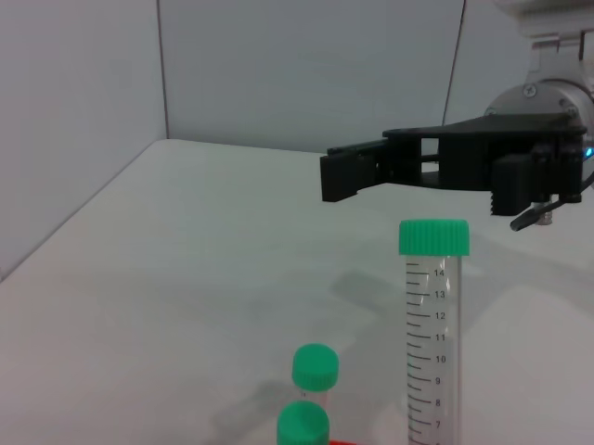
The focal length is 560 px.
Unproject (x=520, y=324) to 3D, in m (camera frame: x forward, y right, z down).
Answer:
(0.474, 0.191, 0.084)

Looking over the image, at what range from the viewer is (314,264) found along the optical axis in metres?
0.54

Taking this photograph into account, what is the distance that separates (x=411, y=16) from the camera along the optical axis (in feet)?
2.27

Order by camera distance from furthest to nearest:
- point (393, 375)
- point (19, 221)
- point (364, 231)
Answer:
point (364, 231)
point (19, 221)
point (393, 375)

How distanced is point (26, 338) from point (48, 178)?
0.558 ft

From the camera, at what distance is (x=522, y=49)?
693mm

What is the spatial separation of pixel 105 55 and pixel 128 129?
0.342ft

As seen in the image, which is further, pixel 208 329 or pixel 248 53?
pixel 248 53

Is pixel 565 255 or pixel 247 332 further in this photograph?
pixel 565 255

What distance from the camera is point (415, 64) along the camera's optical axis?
719 millimetres

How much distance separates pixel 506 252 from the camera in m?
0.58

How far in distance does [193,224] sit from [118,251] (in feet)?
0.28

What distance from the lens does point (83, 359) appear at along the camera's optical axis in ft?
1.35

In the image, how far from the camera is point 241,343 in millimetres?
435

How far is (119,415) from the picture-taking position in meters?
0.37

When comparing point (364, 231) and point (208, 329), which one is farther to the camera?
point (364, 231)

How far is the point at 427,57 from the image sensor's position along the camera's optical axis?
713 mm

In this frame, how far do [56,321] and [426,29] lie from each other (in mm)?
533

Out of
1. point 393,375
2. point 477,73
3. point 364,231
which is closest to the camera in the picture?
point 393,375

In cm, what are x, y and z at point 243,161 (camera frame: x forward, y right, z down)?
(74.0, -6.2, -8.3)

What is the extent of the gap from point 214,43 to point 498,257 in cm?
43.9

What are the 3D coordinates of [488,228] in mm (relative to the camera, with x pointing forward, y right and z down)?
(618, 215, 4)

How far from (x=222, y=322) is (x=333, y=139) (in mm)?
398
